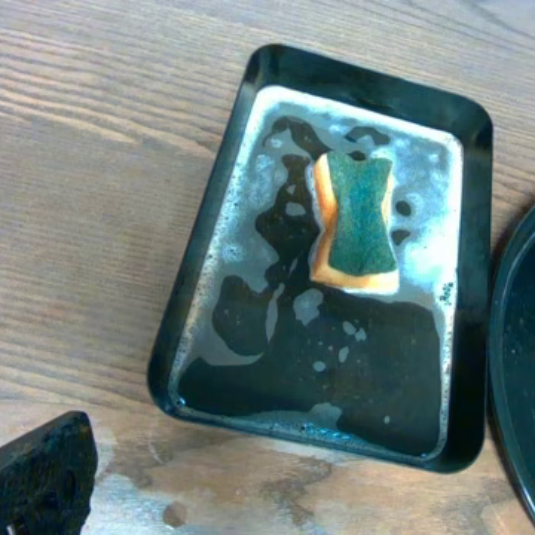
Forward gap along the approach axis between gripper tips and the sponge @ (354, 260)? Give it in cm.
about 20.3 centimetres
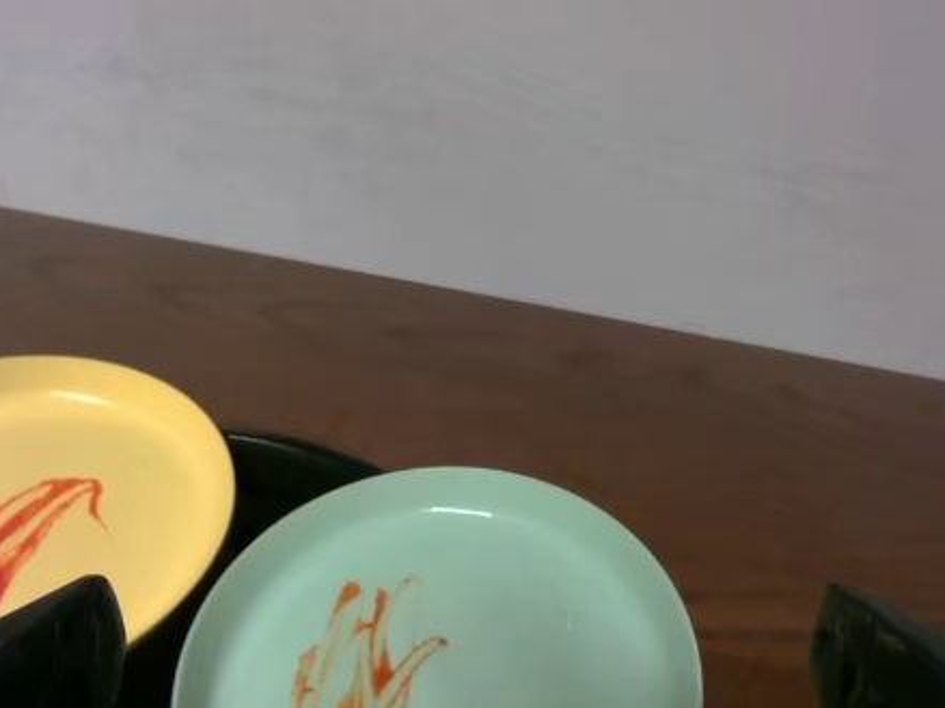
Forward gap along the approach axis between gripper tips and the yellow plate @ (16, 473)? Give it in cm.
about 20.3 centimetres
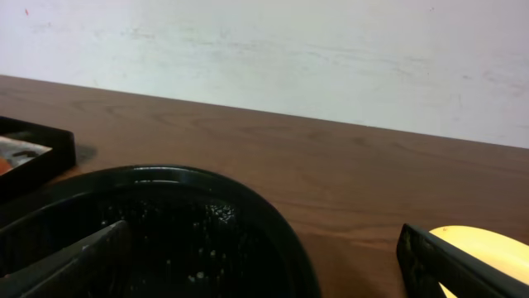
Forward gap along the approach axis between gripper tips and the yellow plate @ (500, 252)? Give it in cm.
about 14.5 centimetres
